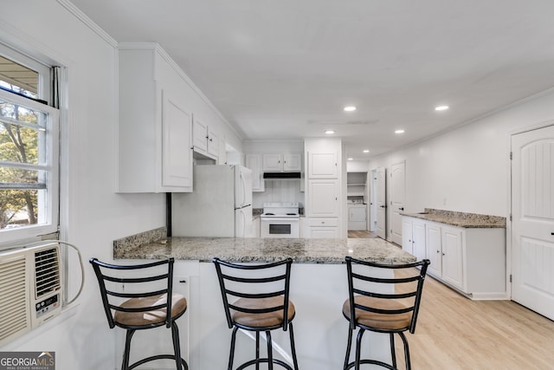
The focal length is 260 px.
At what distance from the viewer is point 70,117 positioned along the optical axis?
1489 mm

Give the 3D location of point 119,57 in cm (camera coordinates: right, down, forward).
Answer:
(-110, -89, 186)

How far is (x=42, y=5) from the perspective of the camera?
1.31 metres

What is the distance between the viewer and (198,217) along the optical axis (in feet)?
8.79

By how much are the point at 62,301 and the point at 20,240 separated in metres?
0.44

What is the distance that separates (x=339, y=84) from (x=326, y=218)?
2847mm

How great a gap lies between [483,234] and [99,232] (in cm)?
394

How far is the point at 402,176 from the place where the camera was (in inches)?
239

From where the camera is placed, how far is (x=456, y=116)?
11.9 feet

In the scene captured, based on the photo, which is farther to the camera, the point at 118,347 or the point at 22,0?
the point at 118,347

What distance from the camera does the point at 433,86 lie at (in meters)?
2.55

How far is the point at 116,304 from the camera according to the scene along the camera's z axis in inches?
74.5

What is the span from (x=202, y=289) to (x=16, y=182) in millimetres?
1199

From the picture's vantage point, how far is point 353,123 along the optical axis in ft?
13.0

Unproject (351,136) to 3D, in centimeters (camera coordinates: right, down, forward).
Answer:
(136, -89, 487)

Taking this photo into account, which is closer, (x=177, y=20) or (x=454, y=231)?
(x=177, y=20)

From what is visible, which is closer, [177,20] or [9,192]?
[9,192]

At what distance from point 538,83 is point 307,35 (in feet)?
8.02

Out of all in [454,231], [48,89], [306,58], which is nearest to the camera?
[48,89]

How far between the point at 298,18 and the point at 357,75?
0.97m

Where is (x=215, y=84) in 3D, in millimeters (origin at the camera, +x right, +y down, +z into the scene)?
(-579, -953, 2512)

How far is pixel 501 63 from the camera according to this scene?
2.11 m

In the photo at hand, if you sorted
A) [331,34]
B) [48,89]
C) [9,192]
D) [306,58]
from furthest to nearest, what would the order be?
1. [306,58]
2. [331,34]
3. [48,89]
4. [9,192]
